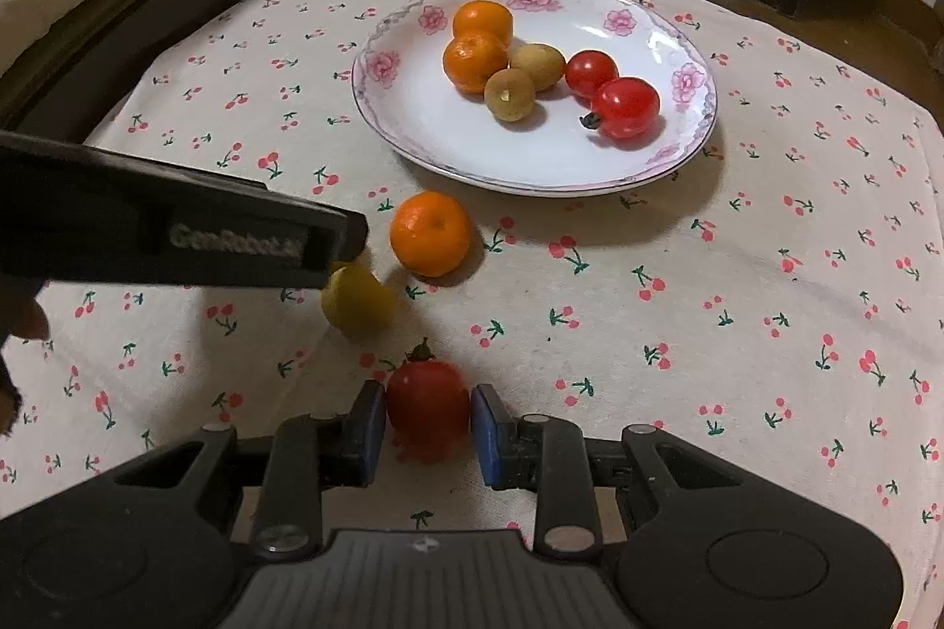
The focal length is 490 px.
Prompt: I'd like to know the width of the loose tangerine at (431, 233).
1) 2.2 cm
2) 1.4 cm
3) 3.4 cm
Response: 3

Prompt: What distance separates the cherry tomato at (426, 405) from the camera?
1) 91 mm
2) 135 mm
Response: 2

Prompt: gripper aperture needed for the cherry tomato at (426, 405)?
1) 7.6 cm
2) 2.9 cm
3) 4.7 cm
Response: 2

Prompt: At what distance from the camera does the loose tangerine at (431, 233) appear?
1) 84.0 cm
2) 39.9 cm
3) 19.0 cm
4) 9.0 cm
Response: 3

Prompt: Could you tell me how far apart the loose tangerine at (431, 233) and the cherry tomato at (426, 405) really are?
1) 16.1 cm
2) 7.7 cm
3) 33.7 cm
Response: 2

